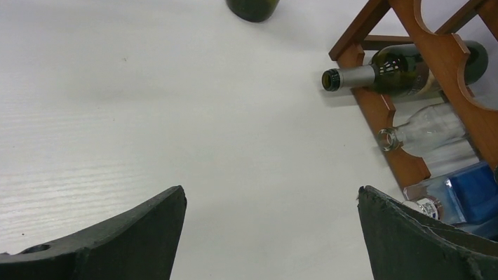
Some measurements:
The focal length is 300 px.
Taking min over x of the image's centre point and the reddish-brown rack at (493, 128), which would be picked, the object or the centre?
Answer: the centre
A hand reaching in from which edge of the photo is less likely to knock the reddish-brown rack at (493, 128), left or right?
Answer: left
